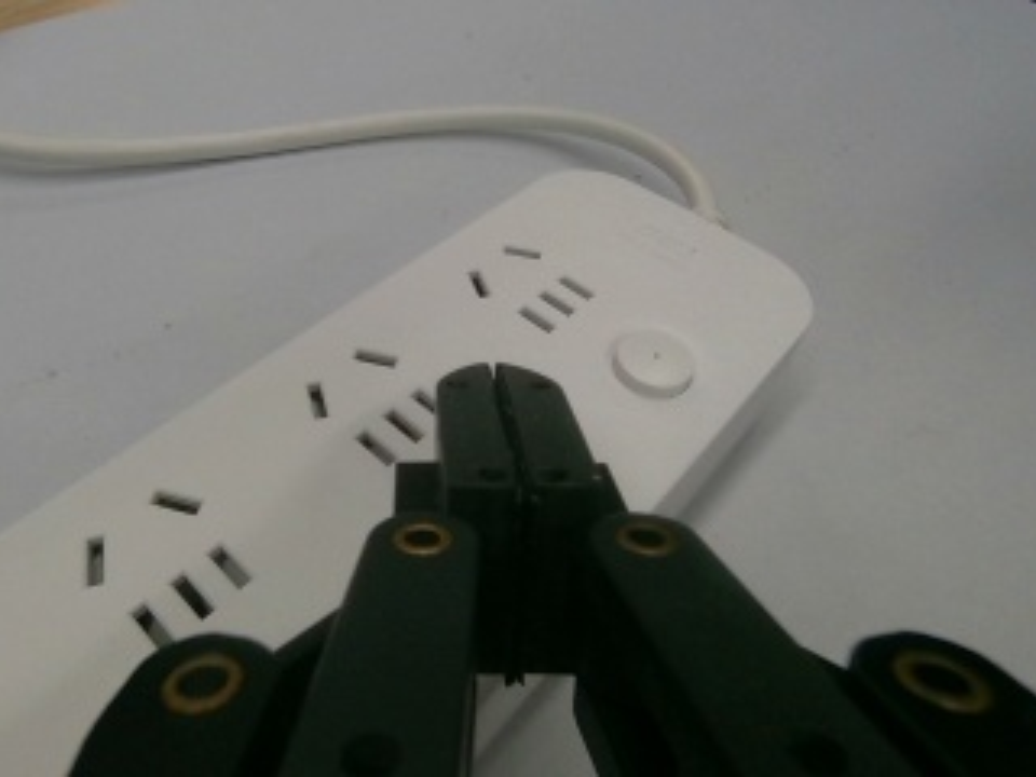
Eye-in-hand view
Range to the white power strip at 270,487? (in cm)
11.0 cm.

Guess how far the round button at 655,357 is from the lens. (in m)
0.127 m.

